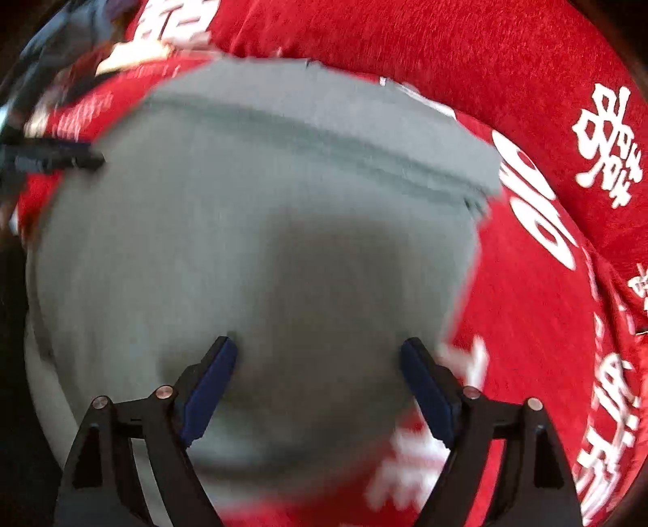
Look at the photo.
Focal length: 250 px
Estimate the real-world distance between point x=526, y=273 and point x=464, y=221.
0.07m
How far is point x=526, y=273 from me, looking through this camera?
0.14m
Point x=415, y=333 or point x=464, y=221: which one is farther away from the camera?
point x=464, y=221
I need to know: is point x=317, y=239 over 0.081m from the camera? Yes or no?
yes
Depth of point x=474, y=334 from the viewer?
0.12m
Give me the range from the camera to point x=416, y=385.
0.09m
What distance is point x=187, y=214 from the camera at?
0.13m
